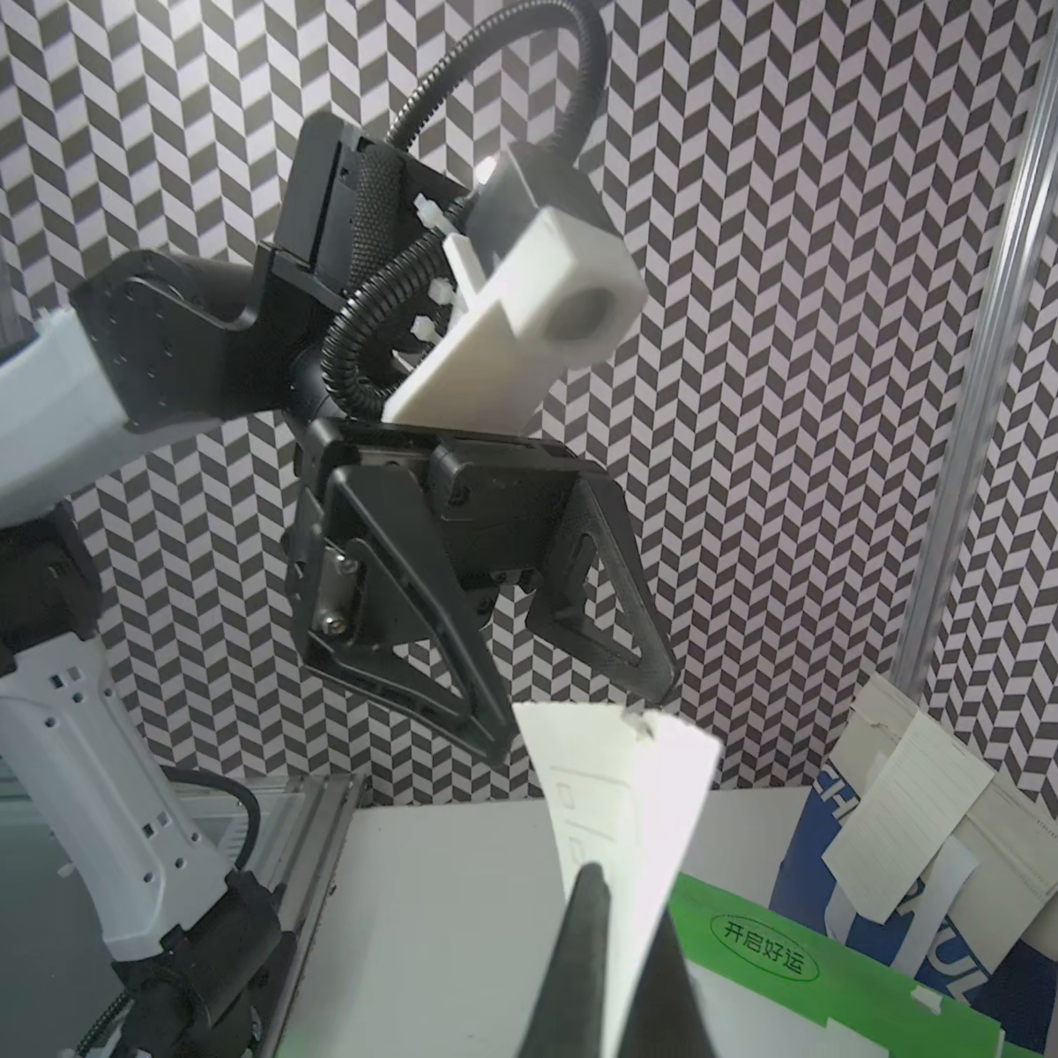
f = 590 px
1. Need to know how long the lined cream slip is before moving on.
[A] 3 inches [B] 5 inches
B
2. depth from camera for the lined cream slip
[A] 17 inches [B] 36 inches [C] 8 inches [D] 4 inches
A
